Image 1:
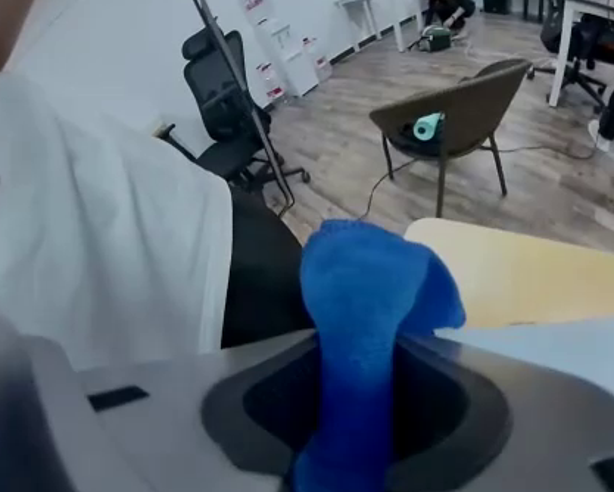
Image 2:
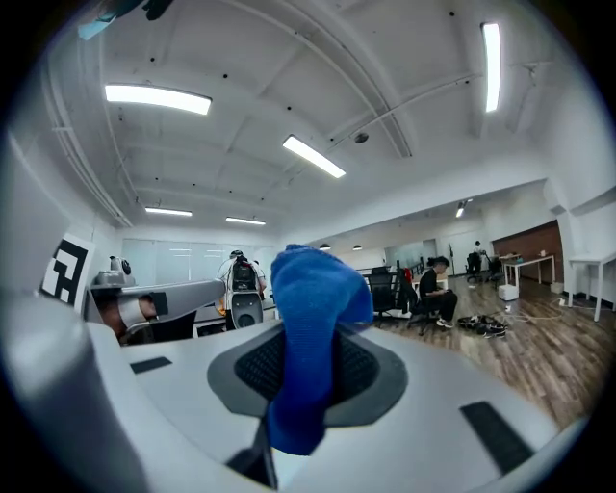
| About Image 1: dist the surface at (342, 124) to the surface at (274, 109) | 1.2 m |
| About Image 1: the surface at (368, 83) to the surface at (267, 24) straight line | 1.3 m |
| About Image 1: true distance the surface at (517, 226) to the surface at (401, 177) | 0.7 m |
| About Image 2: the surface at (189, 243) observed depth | 3.8 m |
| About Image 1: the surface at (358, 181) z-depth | 1.2 m |
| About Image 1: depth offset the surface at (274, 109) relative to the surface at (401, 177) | 1.3 m |
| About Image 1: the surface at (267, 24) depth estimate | 1.7 m |
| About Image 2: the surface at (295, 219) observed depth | 5.2 m |
